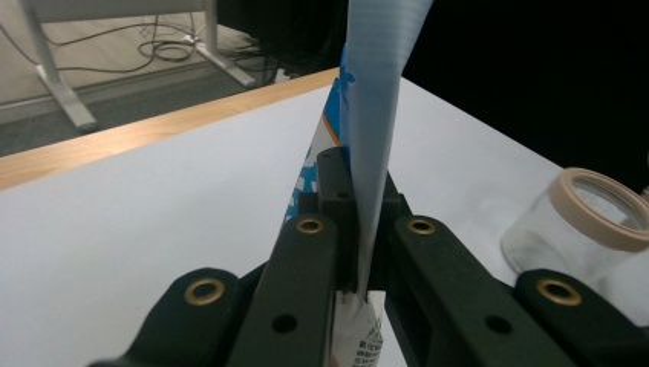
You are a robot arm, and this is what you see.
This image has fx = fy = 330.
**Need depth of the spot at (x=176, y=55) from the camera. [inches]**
73.4

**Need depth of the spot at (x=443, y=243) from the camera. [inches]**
2.8

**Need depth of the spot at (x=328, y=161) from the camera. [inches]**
4.3

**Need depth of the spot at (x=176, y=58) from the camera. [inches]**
72.6

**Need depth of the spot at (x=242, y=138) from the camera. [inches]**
14.9

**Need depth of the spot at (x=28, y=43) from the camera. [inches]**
59.9

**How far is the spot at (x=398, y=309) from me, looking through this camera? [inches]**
3.1

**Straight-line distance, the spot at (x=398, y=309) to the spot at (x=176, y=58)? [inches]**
82.2

